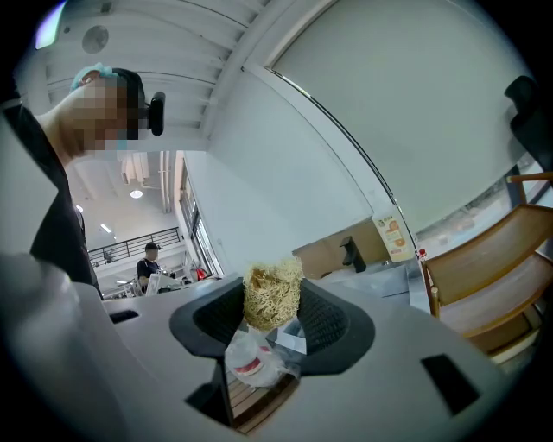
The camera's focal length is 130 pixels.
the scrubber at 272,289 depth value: 9.7 centimetres
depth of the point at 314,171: 72.2 centimetres
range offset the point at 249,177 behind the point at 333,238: 45.8 centimetres
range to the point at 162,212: 539.9 centimetres
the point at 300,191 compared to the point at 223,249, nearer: the point at 300,191
